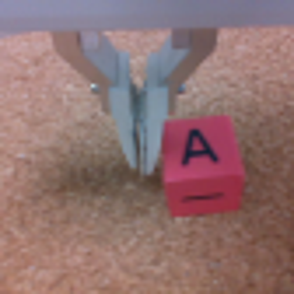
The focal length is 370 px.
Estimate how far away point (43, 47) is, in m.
0.29
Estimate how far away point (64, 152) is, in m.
0.22
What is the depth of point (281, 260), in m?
0.17
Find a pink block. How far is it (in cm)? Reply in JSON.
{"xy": [204, 173], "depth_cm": 16.0}
